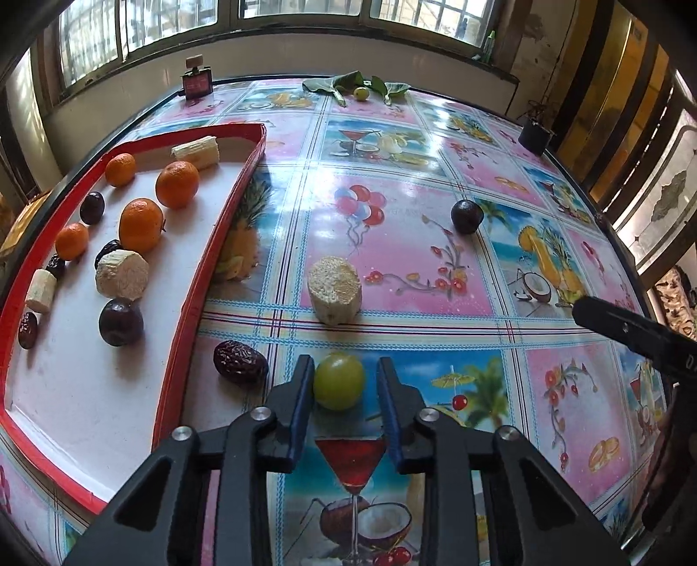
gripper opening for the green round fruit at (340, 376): 2.1 centimeters.
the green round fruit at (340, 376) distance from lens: 10.7 centimeters.
